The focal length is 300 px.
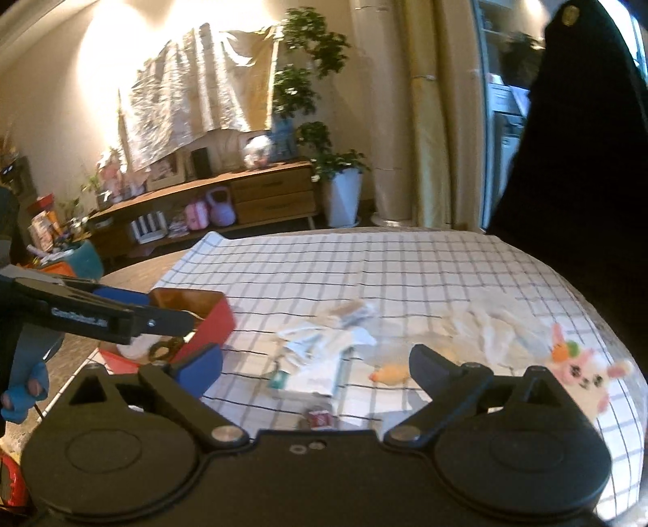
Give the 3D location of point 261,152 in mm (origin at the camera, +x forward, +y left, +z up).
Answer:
(1801, 365, 795)

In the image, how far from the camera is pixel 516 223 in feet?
2.253

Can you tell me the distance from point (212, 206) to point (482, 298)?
1.789 metres

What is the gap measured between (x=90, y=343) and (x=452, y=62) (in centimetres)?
188.9

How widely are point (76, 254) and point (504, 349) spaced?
92.1cm

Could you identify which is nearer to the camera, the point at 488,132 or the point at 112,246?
the point at 488,132

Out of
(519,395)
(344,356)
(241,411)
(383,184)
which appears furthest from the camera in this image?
(383,184)

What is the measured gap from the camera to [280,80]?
156.2cm

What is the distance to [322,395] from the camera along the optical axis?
1.115 ft

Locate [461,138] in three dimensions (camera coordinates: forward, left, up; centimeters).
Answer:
(141.9, -79.5, 77.2)

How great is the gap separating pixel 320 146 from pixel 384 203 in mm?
564

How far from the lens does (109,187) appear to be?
183.4 centimetres

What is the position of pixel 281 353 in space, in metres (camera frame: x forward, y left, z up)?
(0.381, 0.048, -0.099)

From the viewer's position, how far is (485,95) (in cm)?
121.3

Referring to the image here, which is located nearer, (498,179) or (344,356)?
(344,356)

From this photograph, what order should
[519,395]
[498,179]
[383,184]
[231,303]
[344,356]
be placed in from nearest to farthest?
[519,395], [344,356], [231,303], [498,179], [383,184]

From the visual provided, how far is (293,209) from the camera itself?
6.191 ft

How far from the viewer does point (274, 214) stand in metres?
1.890

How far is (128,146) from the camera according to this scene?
170.4cm

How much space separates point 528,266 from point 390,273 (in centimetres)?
31.4

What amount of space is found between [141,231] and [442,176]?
2.071 metres

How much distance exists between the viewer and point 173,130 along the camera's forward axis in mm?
1715

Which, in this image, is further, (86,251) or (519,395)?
(86,251)
